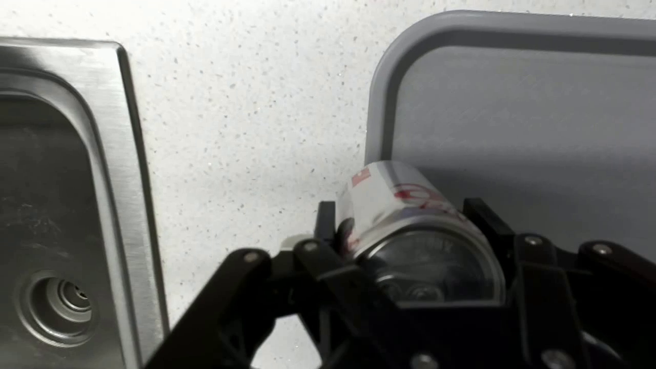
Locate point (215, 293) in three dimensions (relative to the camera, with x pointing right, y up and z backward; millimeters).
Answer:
(-31, -30, -100)

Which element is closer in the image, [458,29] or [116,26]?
[458,29]

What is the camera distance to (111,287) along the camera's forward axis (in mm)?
332

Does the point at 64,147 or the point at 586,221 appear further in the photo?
the point at 64,147

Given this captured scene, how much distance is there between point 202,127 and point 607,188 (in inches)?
12.02

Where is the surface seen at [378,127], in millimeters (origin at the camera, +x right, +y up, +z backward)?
(33, 36, -259)

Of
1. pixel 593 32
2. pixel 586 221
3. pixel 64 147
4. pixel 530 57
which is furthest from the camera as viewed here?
pixel 64 147

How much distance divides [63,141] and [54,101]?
0.166 meters

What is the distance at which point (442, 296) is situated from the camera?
0.438 feet

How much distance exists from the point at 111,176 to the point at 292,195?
0.146 metres

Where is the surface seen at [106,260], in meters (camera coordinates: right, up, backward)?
(-0.197, -0.070, -0.328)

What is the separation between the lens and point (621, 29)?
0.232m

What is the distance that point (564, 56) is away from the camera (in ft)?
0.831

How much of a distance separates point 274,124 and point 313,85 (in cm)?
4.1

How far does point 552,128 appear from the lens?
0.875ft

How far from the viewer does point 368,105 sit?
0.257 m

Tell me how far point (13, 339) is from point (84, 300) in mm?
103

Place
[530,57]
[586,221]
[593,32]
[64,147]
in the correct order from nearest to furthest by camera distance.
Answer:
1. [593,32]
2. [530,57]
3. [586,221]
4. [64,147]

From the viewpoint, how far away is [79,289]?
530mm

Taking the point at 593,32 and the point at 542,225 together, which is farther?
the point at 542,225

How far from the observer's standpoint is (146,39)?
10.66 inches

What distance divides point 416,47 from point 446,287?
0.171 m

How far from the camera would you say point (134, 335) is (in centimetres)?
33.9
